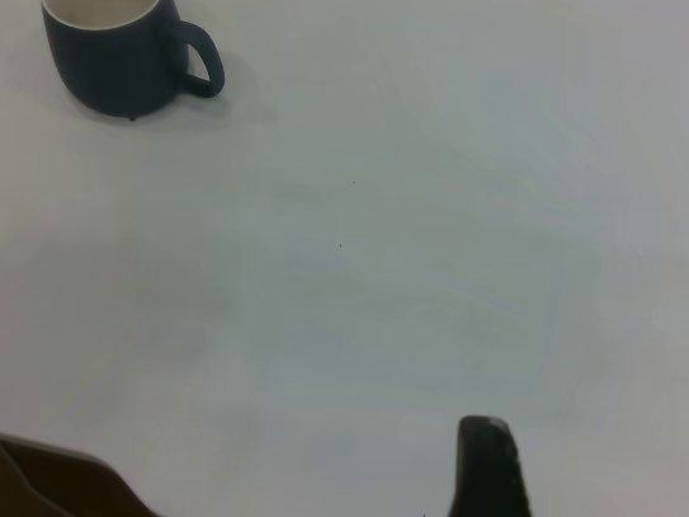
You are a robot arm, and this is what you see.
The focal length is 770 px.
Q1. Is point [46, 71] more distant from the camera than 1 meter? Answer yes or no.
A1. No

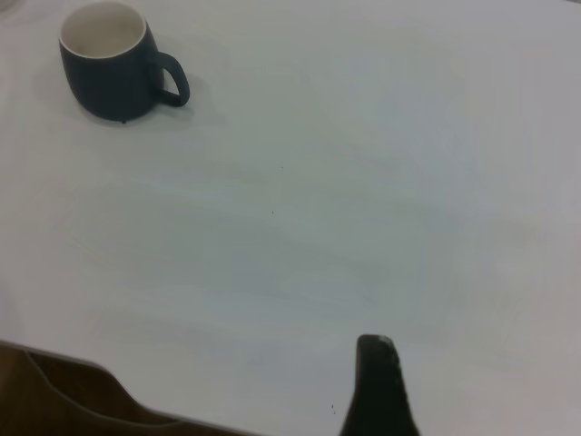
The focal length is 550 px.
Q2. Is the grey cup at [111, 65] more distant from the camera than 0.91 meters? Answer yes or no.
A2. No

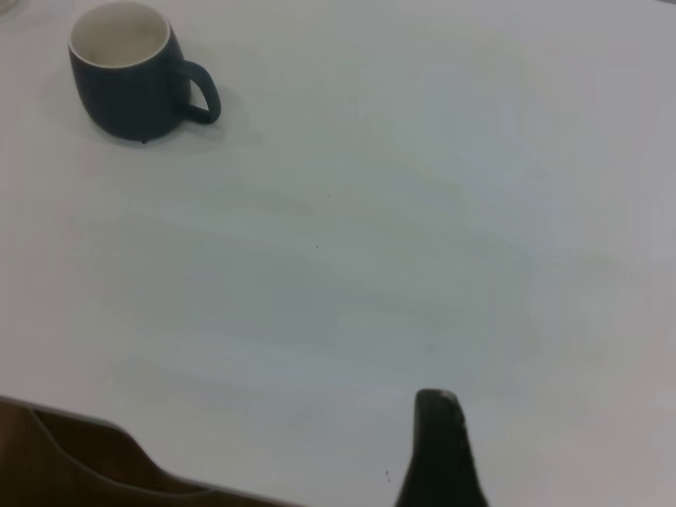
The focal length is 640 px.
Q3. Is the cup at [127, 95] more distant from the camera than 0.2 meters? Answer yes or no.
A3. Yes

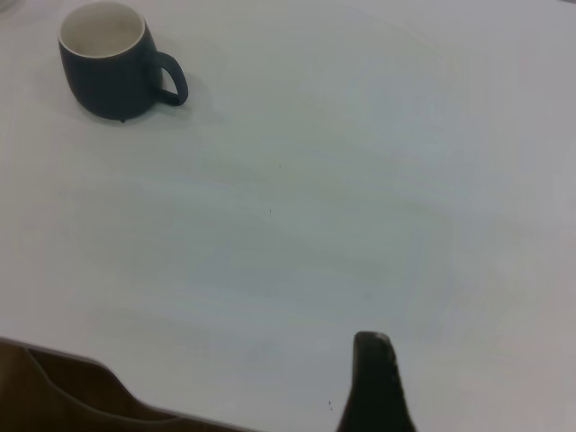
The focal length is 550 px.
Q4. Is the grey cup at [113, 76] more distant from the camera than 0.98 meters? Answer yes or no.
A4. No

